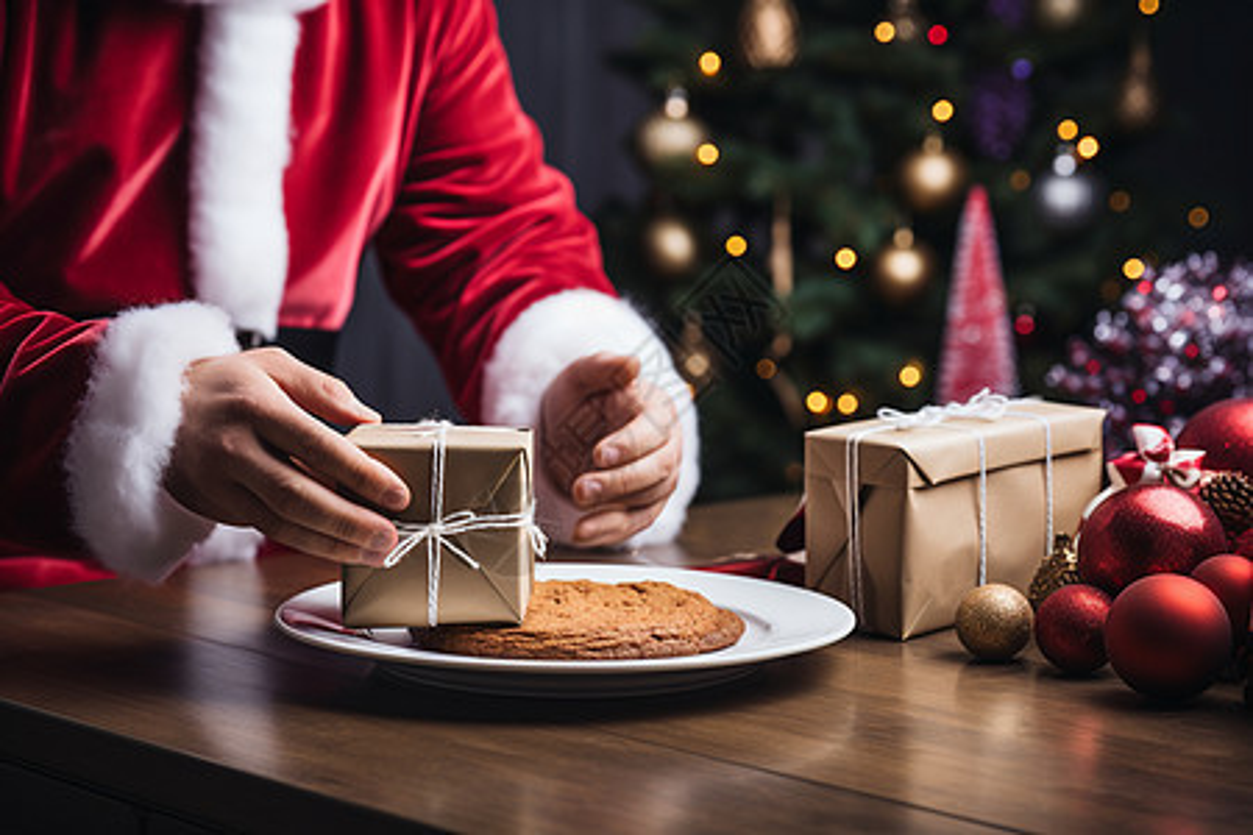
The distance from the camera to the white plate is 1.036 metres.
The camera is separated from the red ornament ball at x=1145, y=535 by 1.105 metres.
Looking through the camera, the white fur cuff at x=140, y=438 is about 1.120 metres away.
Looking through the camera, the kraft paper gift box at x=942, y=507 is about 1.182 metres away.
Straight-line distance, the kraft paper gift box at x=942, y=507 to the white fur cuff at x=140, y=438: 0.417 metres.
